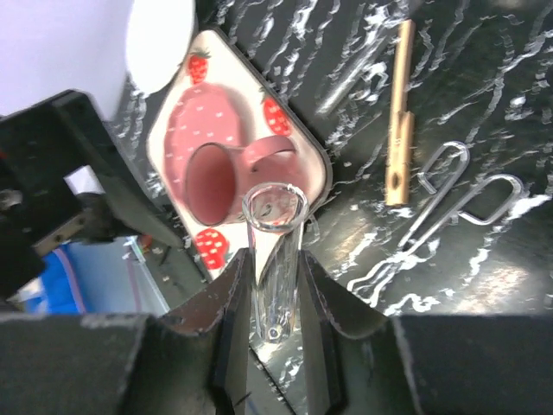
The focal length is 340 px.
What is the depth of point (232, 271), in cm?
11.3
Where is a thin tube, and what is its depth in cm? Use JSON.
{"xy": [275, 207], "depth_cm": 12.0}
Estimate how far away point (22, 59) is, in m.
0.628
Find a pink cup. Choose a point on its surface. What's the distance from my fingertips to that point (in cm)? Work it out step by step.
Where the fingertips would meet: at (275, 255), depth ≈ 14.9 cm
Pink cup: at (221, 172), depth ≈ 39.0 cm
Forward = object depth - fingertip depth = 39.0 - 14.9 = 24.1 cm
Right of the fingertips ≈ -6.5 cm
Down from the fingertips ≈ -6.4 cm
Total distance = √(forward² + right² + down²) = √(24.1² + (-6.5)² + (-6.4)²) = 25.8 cm
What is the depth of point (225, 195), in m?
0.399
